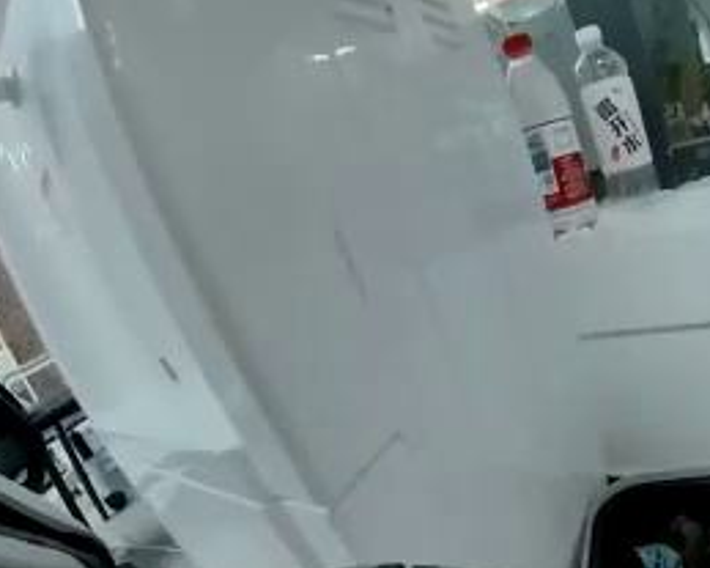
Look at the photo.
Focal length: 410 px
Measured from the camera, the point at (91, 369) sits behind the point at (245, 53) by 16.3 cm.
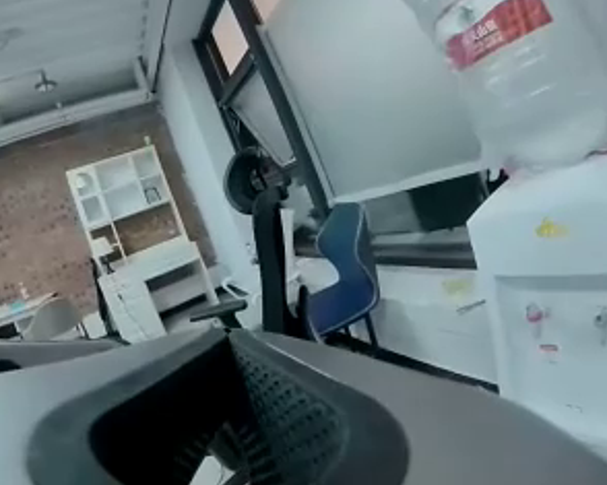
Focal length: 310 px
Measured from the camera, the point at (405, 261) sits behind the point at (345, 34) by 29.6 cm.
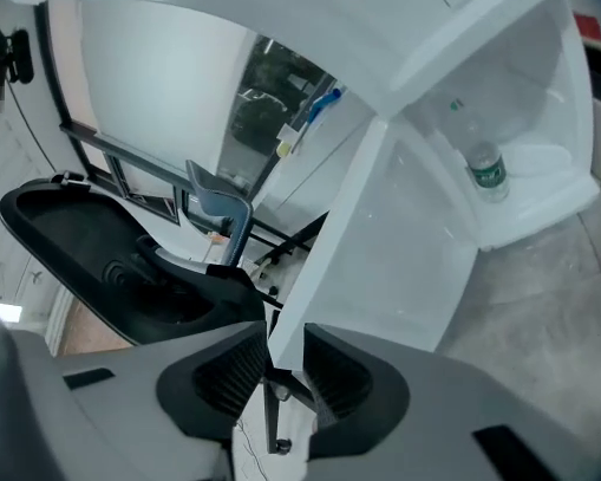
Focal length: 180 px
Measured from the camera, the point at (144, 118) sits behind the point at (378, 103) by 71.2 cm.
